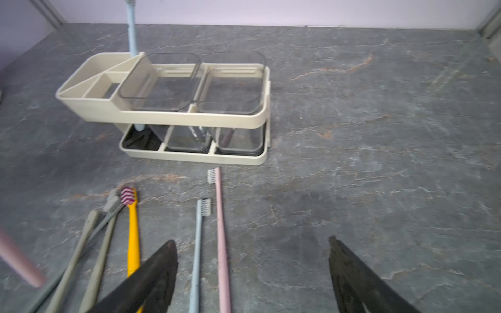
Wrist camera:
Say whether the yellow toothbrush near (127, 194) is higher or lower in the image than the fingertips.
In the image, the yellow toothbrush near (127, 194) appears higher than the fingertips.
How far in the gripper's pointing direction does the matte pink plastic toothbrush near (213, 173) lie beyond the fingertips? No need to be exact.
15 centimeters or so.
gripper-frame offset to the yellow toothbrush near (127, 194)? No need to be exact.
Move the gripper 17 centimeters left, 6 centimeters down and 12 centimeters forward.
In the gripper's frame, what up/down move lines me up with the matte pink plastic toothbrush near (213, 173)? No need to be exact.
Move the gripper 5 centimeters down.
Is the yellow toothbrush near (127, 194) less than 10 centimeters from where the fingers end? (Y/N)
N.
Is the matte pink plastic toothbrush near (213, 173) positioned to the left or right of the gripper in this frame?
Left, judging by the image.
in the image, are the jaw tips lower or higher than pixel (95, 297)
The jaw tips are higher in the image.
